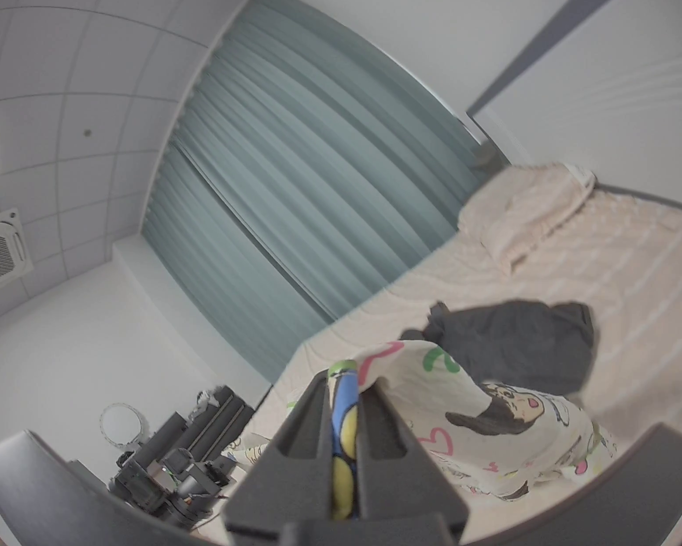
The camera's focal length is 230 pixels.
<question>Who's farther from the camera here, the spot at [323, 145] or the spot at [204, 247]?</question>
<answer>The spot at [204, 247].</answer>
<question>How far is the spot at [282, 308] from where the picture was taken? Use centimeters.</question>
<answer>216 centimeters.</answer>
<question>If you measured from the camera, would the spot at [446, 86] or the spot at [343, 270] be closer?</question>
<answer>The spot at [446, 86].</answer>
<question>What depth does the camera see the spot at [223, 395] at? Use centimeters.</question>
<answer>235 centimeters.</answer>
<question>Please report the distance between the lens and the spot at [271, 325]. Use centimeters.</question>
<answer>231 centimeters.</answer>
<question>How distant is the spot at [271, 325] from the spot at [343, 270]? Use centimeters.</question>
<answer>107 centimeters.</answer>
